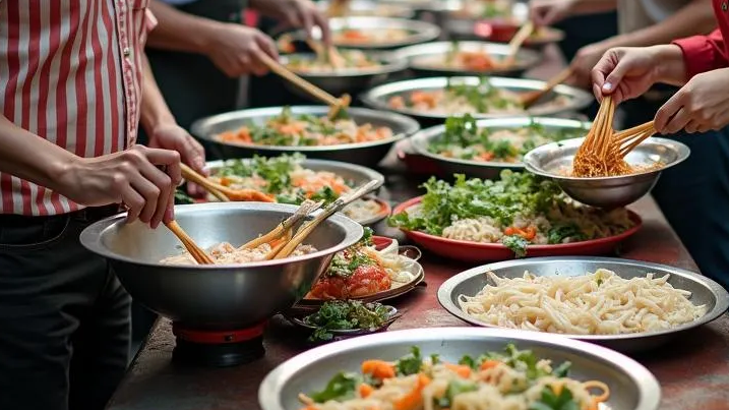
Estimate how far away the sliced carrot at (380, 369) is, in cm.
224.8
